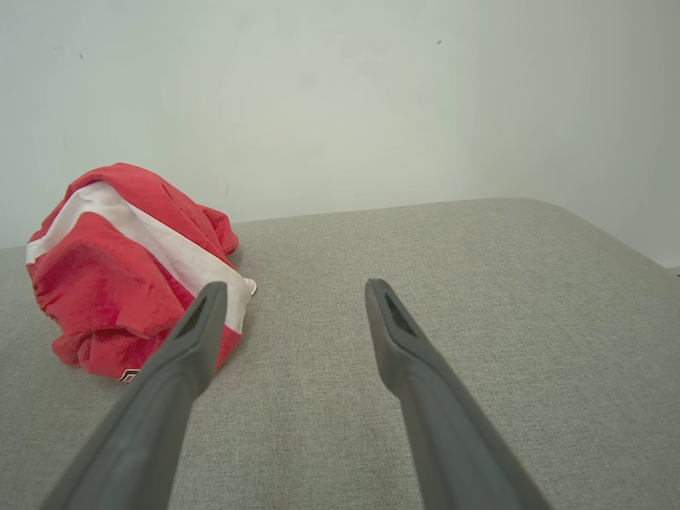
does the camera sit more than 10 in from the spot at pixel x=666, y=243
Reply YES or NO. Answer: YES.
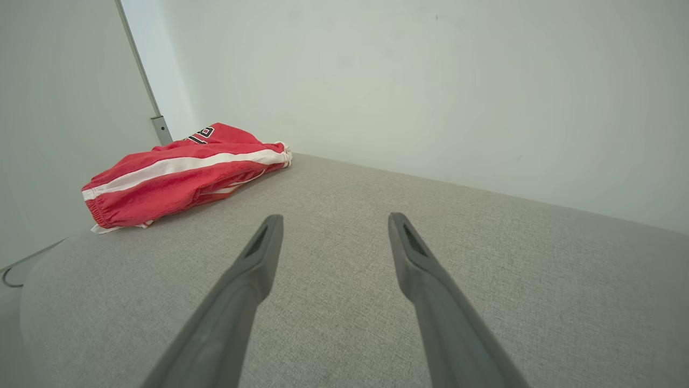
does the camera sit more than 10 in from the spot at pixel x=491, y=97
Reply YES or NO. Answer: YES.
